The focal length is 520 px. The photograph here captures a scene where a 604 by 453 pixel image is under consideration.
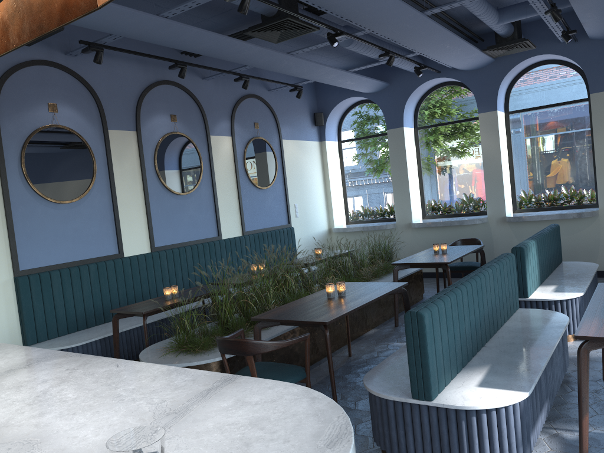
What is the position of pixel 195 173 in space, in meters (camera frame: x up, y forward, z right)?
(0.75, 7.33, -1.49)

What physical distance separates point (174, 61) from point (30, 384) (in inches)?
211

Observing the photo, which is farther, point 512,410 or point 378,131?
point 378,131

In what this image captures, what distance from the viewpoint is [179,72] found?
6.50 m

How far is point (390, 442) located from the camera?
3.07 metres

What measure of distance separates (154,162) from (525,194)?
5917 mm

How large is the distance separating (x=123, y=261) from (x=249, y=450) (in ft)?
17.9

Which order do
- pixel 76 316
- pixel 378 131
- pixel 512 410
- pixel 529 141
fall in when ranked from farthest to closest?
pixel 378 131 > pixel 529 141 > pixel 76 316 > pixel 512 410

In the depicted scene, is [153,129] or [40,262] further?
[153,129]

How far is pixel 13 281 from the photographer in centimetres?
521

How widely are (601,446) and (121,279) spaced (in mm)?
5000

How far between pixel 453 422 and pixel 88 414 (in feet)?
6.69

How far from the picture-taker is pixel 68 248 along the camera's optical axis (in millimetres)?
5711

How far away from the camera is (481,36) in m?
8.30

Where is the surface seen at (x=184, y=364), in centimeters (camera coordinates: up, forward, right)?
(-105, 398, -89)

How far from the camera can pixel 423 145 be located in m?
9.53

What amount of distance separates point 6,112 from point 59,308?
206 cm

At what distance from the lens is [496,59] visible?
821 cm

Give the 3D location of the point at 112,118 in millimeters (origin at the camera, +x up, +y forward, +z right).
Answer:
(1299, 6278, -2269)

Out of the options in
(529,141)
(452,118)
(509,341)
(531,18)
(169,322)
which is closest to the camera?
(509,341)

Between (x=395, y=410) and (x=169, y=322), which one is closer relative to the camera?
(x=395, y=410)

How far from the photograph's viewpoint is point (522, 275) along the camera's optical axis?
499 cm

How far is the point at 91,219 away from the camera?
5.97 m
